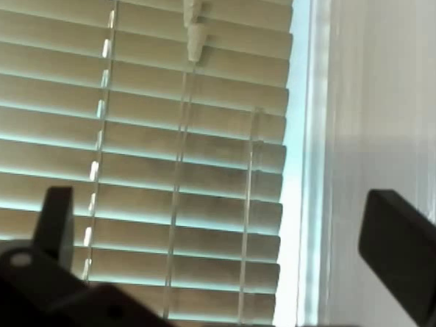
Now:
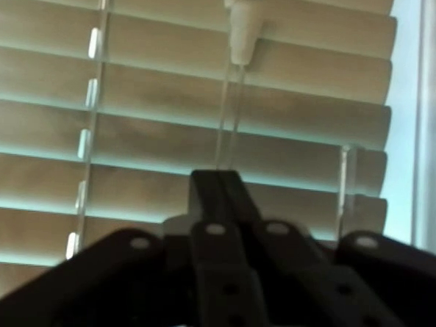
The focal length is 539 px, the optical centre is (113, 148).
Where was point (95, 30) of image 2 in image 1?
[107, 40]
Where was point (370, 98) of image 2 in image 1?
[275, 83]
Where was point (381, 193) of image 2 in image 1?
[282, 143]
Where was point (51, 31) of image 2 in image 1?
[79, 40]
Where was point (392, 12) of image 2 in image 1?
[290, 31]
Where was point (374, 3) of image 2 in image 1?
[278, 25]
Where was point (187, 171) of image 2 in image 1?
[161, 126]
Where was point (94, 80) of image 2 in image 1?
[106, 70]
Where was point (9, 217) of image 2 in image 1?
[56, 151]
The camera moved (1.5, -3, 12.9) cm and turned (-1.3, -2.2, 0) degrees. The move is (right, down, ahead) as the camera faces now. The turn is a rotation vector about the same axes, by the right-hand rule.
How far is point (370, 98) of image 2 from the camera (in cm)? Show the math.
Same point in image 1: (275, 83)
Lens distortion: small
With the camera's turn undone = (275, 83) rotated by (1.3, 2.2, 0) degrees = (298, 70)
Shift in x = 298 − 370 = -72 px
Pixels from centre = 298 − 113 = 185 px
Depth = (focal length × move right − pixels from centre × move ahead) ÷ shift = (539 × 1.5 − 185 × 12.9) ÷ (-72) = (808.5 − 2386.5) ÷ (-72) = -1578 ÷ (-72) = 21.9 cm
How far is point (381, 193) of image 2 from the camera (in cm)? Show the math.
Same point in image 1: (282, 143)
Lens distortion: small
With the camera's turn undone = (282, 143) rotated by (1.3, 2.2, 0) degrees = (305, 131)
Shift in x = 305 − 381 = -76 px
Pixels from centre = 305 − 113 = 192 px
Depth = (focal length × move right − pixels from centre × move ahead) ÷ shift = (539 × 1.5 − 192 × 12.9) ÷ (-76) = (808.5 − 2476.8) ÷ (-76) = -1668.3 ÷ (-76) = 22.0 cm
